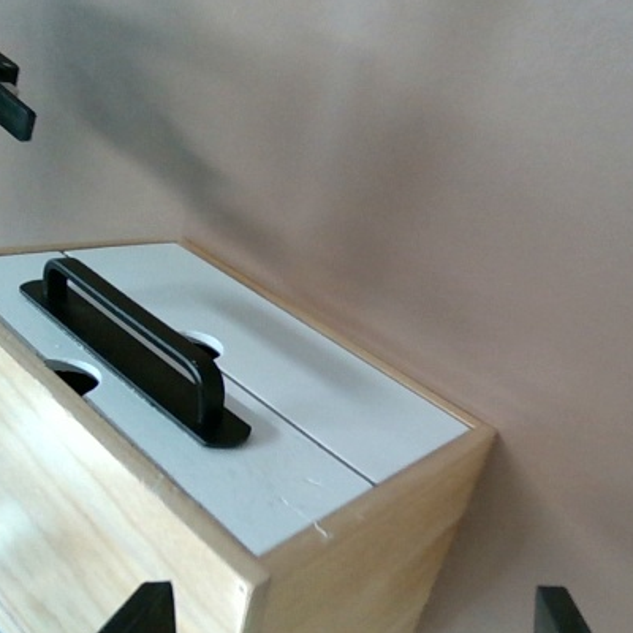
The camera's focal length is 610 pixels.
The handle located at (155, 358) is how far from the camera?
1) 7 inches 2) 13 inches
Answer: 2
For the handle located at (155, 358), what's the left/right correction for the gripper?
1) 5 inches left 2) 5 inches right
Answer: 1
